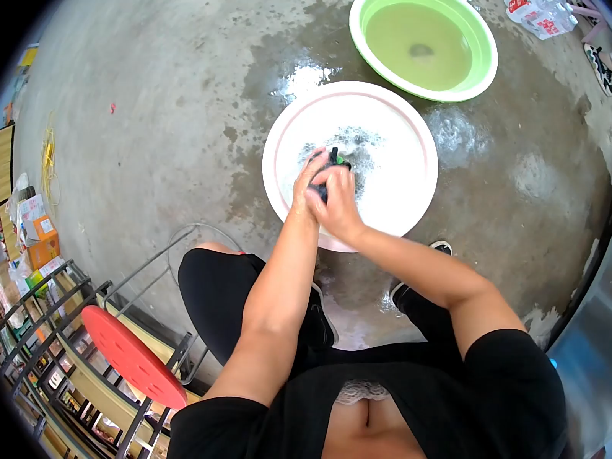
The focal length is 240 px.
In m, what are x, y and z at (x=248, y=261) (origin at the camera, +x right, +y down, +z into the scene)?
(-0.103, 0.056, 0.405)

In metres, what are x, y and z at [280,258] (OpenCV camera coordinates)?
(-0.040, 0.045, 0.372)

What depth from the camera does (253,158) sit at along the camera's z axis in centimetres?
59.0

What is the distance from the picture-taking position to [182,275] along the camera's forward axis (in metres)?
0.376

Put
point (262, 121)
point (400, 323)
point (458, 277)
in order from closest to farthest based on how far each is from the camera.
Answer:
point (458, 277) → point (262, 121) → point (400, 323)

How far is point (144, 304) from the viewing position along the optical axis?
88.1 cm

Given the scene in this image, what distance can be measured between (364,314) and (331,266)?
0.212 metres

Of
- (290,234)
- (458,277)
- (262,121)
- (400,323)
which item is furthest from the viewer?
(400,323)

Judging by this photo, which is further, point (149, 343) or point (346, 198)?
point (149, 343)

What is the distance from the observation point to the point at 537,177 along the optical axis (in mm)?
449

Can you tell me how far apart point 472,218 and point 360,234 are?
0.424m

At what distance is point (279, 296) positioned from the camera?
33.7 centimetres

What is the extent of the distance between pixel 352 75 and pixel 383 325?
76.3 centimetres

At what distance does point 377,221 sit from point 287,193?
0.206m

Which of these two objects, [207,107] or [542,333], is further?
[542,333]

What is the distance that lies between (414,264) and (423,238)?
0.312m

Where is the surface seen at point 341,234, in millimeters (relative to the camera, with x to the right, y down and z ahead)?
(56, 8, 372)

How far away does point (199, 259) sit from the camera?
1.253ft

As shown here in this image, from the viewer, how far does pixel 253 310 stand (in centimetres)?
33.4

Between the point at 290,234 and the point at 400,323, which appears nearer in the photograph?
the point at 290,234

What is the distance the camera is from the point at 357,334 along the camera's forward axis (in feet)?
2.477

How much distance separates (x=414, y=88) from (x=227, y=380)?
1.841 feet

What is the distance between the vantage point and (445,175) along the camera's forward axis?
0.526 m
